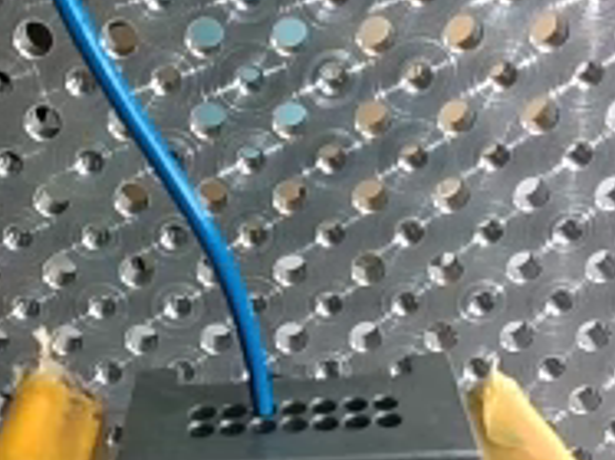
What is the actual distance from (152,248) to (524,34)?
0.343ft

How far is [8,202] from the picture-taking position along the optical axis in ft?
0.807

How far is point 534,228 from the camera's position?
25.5cm

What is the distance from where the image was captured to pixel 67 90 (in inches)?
9.29

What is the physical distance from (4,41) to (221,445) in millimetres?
154

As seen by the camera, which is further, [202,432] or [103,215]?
[103,215]

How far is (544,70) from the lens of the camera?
0.788 feet

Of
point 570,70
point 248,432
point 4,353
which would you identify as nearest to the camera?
point 248,432

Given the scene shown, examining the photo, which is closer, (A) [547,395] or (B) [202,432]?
(B) [202,432]

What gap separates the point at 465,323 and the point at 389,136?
0.185 feet

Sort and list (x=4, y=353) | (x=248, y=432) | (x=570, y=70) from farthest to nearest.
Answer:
1. (x=4, y=353)
2. (x=570, y=70)
3. (x=248, y=432)

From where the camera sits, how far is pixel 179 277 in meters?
0.256

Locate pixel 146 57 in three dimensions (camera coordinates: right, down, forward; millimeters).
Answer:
(-38, -41, 234)

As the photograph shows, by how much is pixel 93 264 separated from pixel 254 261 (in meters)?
0.042

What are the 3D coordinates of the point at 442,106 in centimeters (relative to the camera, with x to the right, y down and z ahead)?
(3.2, -3.0, 24.2)

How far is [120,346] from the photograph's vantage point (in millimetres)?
263

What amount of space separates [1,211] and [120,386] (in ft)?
0.190

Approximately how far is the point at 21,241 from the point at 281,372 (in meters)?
0.078

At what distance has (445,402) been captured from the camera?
111 mm

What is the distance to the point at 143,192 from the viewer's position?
24.9cm

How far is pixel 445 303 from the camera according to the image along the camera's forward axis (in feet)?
0.860

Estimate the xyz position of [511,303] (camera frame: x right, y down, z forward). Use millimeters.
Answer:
(54, 20, 263)

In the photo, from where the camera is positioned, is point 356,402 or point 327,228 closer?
point 356,402
